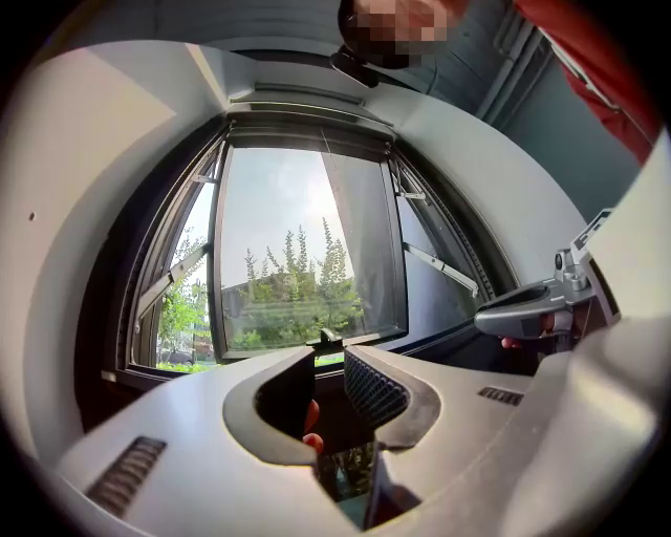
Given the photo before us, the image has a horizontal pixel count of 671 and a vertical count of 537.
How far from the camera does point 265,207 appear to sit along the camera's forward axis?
0.488 meters

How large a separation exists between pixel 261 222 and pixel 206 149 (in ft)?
0.888

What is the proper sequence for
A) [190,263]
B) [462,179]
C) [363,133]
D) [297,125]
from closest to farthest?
[190,263] → [462,179] → [297,125] → [363,133]

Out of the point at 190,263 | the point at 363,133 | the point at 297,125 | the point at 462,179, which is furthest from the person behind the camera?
the point at 363,133

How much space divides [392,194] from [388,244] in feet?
0.703

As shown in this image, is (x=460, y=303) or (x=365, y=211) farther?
(x=365, y=211)

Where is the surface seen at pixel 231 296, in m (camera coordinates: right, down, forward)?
(-0.318, 0.083, 0.438)

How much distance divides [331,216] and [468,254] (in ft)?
1.459

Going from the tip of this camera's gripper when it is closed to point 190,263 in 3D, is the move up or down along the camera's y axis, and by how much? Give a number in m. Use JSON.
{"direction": "up", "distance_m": 0.067}

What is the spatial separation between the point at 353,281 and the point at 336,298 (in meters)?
0.090

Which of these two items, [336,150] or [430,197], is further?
[336,150]

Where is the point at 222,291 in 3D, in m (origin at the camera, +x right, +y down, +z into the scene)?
(-0.343, 0.067, 0.430)

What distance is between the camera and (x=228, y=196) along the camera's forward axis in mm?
448

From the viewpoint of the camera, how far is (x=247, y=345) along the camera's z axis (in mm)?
444

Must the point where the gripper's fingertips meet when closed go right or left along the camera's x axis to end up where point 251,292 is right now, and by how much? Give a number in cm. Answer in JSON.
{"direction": "left", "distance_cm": 26.6}

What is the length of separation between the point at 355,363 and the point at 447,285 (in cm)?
50.5

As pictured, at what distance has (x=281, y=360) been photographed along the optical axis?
0.081 m

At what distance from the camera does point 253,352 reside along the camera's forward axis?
43.4cm

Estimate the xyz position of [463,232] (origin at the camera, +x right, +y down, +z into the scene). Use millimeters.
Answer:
(347, -99, 347)

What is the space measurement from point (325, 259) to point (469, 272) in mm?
435

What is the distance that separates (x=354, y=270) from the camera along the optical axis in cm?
57.3

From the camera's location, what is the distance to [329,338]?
49.3cm

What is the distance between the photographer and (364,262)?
586mm

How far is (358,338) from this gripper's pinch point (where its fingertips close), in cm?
47.4

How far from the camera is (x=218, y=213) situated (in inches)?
16.42

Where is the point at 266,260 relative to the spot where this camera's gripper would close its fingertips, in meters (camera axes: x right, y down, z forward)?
(-0.221, -0.082, 0.370)

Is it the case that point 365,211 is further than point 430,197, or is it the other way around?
point 365,211
